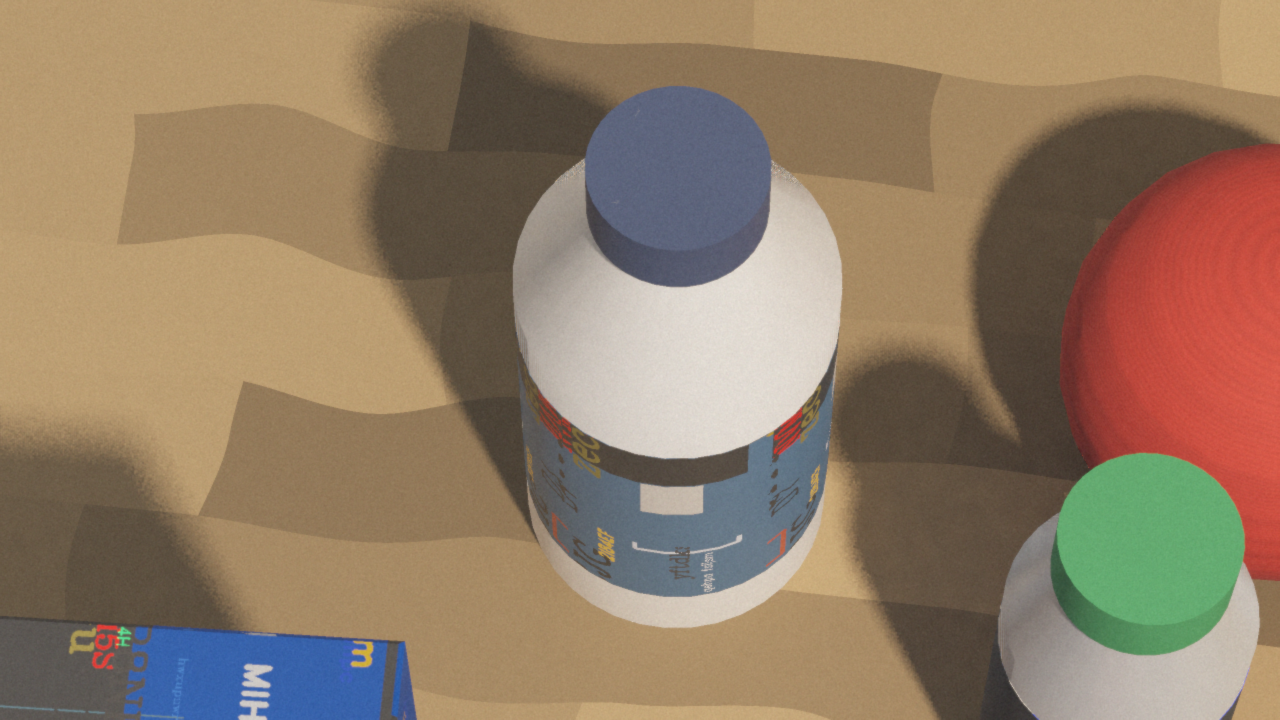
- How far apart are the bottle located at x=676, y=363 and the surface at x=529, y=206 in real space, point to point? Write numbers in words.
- thirteen centimetres
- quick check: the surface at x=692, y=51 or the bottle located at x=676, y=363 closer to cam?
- the bottle located at x=676, y=363
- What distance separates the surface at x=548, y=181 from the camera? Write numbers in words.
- eighty centimetres
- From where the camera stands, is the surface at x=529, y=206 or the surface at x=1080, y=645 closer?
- the surface at x=1080, y=645
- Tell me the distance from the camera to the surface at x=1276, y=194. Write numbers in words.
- seventy-two centimetres
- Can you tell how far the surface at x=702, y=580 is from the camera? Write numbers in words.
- seventy-four centimetres
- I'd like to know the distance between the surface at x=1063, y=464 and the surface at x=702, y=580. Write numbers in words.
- eight centimetres
